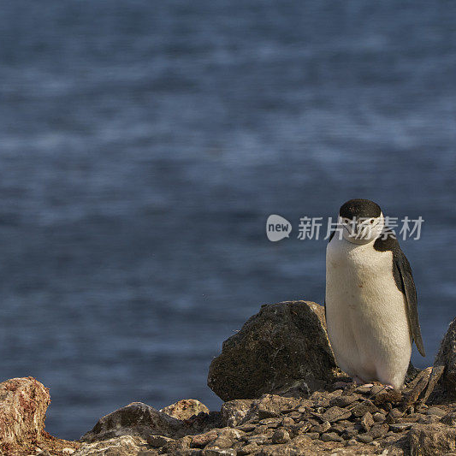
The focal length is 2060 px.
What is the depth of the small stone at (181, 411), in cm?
1500.0
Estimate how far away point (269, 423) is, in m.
11.902
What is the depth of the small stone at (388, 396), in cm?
1246.9
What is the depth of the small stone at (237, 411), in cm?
1273.4
